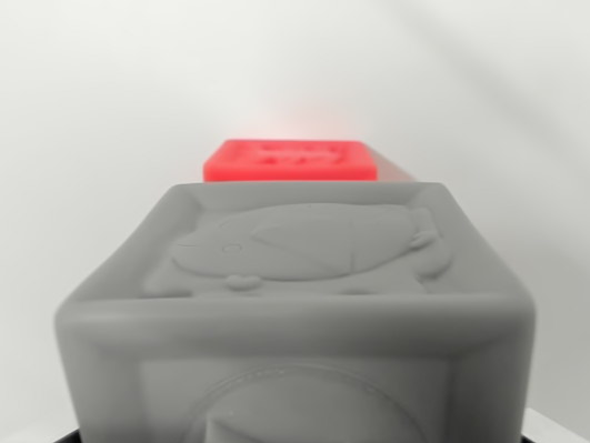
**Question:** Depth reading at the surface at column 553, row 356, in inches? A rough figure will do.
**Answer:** 10

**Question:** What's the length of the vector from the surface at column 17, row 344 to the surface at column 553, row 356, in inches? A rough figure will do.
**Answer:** 9

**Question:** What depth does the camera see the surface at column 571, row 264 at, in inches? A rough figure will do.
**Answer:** 9

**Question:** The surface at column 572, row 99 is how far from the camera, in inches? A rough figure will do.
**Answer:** 8

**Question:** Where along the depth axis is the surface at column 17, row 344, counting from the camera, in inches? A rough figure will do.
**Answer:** 10

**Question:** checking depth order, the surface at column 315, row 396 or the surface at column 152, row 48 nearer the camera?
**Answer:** surface at column 315, row 396

